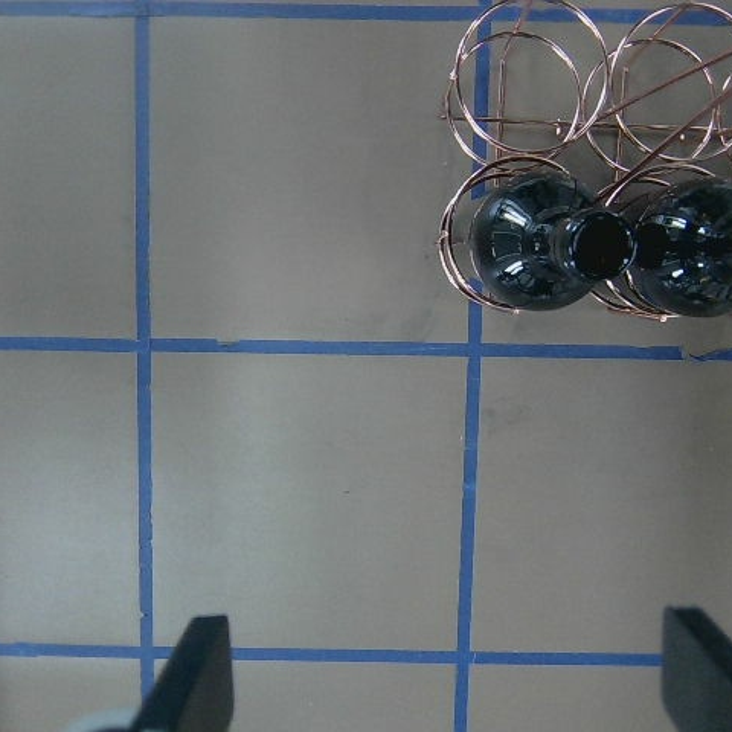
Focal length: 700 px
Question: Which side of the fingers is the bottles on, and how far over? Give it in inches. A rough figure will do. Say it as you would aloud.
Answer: two inches right

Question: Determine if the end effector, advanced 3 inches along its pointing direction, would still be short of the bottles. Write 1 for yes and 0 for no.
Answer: 1

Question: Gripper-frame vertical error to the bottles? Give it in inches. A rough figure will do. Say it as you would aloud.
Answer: four inches up

